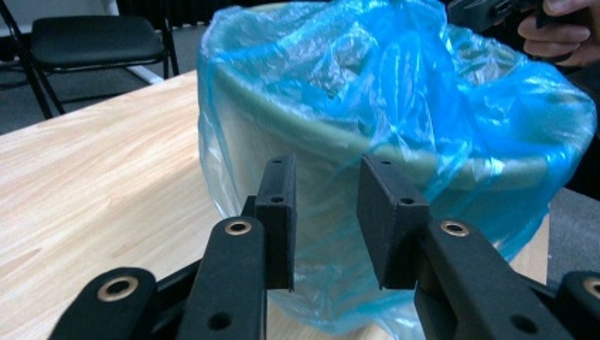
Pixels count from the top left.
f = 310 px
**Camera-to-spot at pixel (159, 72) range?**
about 169.5 centimetres

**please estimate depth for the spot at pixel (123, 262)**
about 27.4 centimetres

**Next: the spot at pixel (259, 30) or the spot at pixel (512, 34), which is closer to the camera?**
the spot at pixel (259, 30)

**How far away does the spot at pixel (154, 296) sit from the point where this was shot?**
about 5.7 centimetres

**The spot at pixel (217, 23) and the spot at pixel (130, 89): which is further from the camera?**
the spot at pixel (130, 89)

